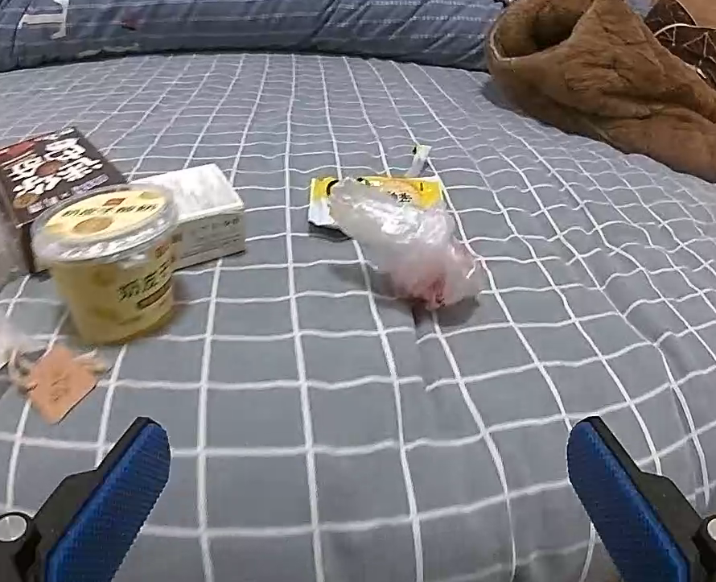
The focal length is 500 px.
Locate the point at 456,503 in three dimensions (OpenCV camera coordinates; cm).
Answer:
(4.5, 9.7, 20.9)

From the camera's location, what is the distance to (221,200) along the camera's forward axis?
0.321 metres

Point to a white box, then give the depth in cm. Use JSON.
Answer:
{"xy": [208, 215], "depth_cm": 31.0}

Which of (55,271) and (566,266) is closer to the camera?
(55,271)

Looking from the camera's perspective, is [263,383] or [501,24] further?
[501,24]

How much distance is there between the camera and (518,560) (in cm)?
20.3

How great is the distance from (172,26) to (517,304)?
33.28 inches

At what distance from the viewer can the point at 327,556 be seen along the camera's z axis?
192mm

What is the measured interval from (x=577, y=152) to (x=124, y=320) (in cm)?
54.4

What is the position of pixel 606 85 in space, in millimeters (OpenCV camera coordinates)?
(340, -283, 578)

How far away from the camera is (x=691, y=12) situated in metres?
0.941

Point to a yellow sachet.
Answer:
[385, 195]

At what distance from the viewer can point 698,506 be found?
0.223 meters

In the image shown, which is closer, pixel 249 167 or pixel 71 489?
pixel 71 489

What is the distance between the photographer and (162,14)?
2.562 feet

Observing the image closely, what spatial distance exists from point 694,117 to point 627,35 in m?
0.166

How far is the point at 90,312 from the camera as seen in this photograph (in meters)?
0.234

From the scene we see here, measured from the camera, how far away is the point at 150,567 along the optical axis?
17.6 cm

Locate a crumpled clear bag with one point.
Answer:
[409,247]

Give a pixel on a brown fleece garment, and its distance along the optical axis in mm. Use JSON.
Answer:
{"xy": [619, 86], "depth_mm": 577}

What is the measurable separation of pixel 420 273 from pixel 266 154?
0.852ft
